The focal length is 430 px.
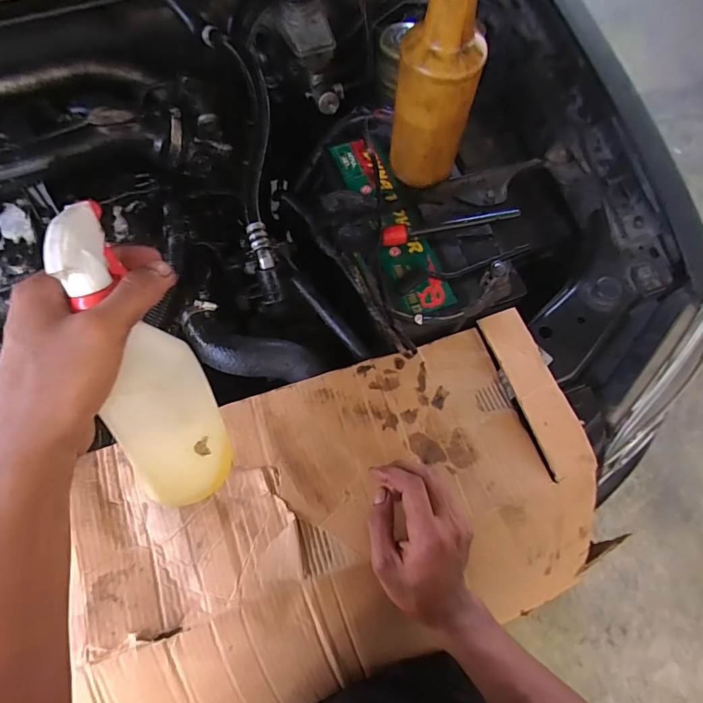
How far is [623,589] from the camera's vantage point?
1.478 metres

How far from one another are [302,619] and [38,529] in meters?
0.275

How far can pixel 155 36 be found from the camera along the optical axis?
2.446 ft

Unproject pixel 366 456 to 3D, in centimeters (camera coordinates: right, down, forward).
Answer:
(1.6, 11.2, 45.7)

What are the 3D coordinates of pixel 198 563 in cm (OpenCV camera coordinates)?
(-15.1, 20.8, 41.9)

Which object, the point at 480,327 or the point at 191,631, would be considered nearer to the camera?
the point at 191,631

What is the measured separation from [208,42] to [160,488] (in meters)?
0.651

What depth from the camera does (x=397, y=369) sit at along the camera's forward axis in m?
0.485

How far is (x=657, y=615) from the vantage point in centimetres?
148.2

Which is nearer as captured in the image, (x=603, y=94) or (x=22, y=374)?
(x=22, y=374)

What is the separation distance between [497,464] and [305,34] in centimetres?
66.8

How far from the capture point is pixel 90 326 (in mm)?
235

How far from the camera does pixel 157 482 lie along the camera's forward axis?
0.981 ft

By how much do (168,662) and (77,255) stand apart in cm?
37.7

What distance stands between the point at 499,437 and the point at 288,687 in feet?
1.115

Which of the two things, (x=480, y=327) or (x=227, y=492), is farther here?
(x=480, y=327)

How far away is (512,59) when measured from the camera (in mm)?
616

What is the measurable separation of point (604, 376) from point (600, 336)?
0.162 ft

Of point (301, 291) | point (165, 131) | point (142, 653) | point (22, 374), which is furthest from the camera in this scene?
point (165, 131)

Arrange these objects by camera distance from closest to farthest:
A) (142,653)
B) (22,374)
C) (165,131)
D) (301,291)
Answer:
(22,374) < (142,653) < (301,291) < (165,131)

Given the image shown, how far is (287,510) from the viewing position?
1.407 ft

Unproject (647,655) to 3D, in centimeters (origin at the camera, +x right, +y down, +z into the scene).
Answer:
(101.2, 104.0, 145.8)

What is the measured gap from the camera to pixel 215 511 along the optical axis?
43.3cm
